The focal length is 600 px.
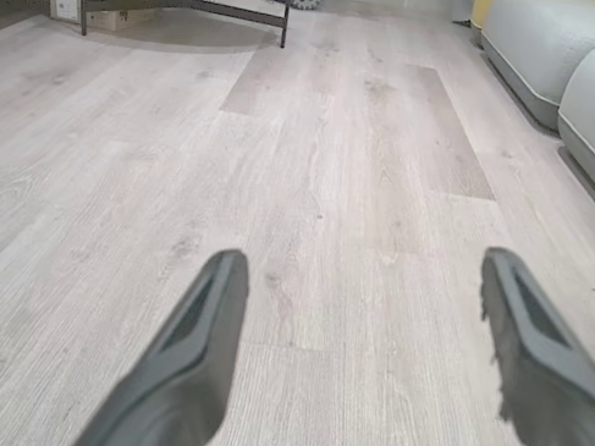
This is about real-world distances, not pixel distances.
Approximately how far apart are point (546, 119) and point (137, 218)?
1.343 metres

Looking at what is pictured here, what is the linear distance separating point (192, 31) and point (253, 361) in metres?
1.778

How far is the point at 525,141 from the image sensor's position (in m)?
1.766

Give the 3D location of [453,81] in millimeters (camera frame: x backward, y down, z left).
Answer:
(-2266, -557, -605)

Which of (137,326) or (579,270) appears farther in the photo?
(579,270)

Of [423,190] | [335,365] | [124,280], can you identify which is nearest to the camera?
[335,365]

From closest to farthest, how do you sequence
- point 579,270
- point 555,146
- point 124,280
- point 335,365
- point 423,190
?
1. point 335,365
2. point 124,280
3. point 579,270
4. point 423,190
5. point 555,146

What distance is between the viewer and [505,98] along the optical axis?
2146mm

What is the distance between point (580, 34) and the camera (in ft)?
5.604

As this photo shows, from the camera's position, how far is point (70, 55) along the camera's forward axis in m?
1.889

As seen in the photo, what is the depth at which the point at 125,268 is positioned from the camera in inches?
39.40

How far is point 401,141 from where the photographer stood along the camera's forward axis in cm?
163.0

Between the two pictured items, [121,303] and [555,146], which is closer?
[121,303]

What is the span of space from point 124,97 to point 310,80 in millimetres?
637

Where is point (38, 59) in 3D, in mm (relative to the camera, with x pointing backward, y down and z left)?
(-1828, -481, 751)

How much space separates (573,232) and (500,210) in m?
0.170

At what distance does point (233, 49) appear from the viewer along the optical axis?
2.202 m

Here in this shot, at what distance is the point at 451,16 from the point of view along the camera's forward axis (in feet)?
11.450

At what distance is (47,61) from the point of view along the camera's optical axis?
1.818m

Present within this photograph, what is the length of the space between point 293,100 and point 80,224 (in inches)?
34.50

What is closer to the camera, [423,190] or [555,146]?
[423,190]

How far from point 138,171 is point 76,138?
8.07 inches

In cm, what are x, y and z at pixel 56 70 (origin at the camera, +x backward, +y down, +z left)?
(-175.5, -43.2, 67.0)
